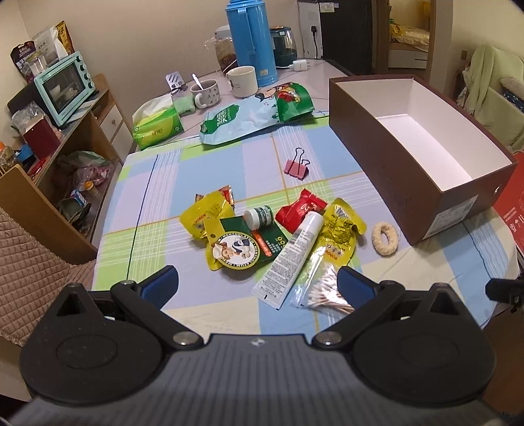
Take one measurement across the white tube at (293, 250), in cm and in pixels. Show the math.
True span ≈ 14.0 cm
Endpoints: (264, 301), (315, 212)
Apparent span = √((315 − 264)² + (301 − 212)²) = 103 px
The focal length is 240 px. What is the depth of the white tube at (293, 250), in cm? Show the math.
Distance = focal length × true span ÷ apparent span = 240 × 14.0 ÷ 103 = 32.6 cm
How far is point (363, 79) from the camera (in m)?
0.445
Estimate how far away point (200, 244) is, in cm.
37.9
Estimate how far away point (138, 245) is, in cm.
39.9
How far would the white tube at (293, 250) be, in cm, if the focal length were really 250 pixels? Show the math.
Distance = focal length × true span ÷ apparent span = 250 × 14.0 ÷ 103 = 34.0 cm
